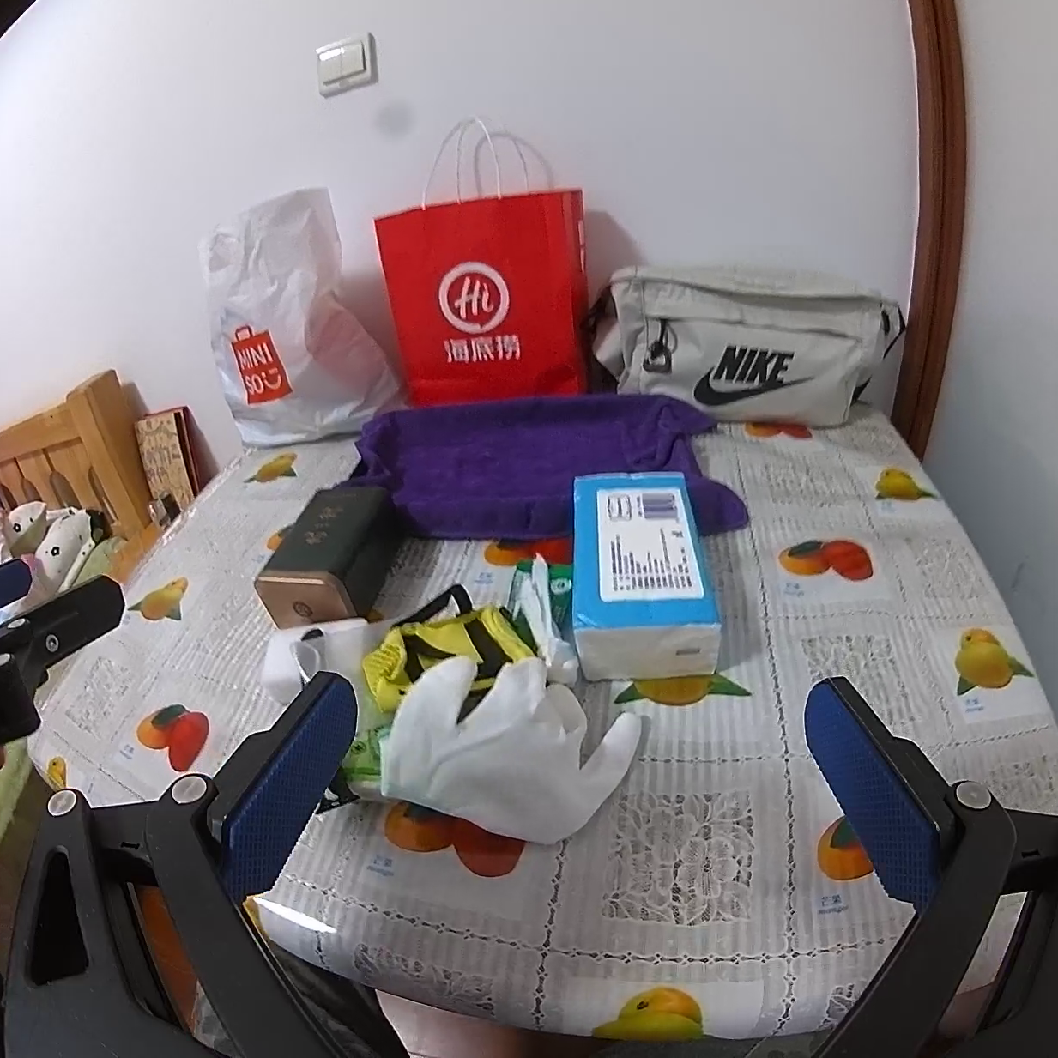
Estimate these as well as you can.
<question>Rotating the image by a full turn, which half holds the fruit-print table cover near <721, 901>, right or left?</question>
<answer>right</answer>
<question>Say the fruit-print table cover near <721, 901> is blown rightward. Does it drift toward the middle or the edge of the image?</question>
<answer>the edge</answer>
